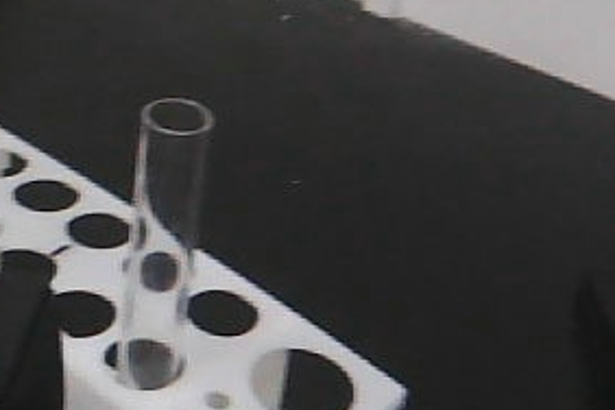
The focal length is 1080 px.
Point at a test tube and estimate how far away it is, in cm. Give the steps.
Pixel: (175, 125)
Edge pixels: (132, 240), (193, 247)
Apparent size = √((193 − 132)² + (247 − 240)²) = 61 px
Physical size ≈ 1.6 cm
Depth = focal length × physical size ÷ apparent size = 1080 × 1.6 ÷ 61 = 28.3 cm
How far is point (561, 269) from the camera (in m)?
0.569
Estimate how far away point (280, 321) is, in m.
0.339
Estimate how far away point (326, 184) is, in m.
0.608
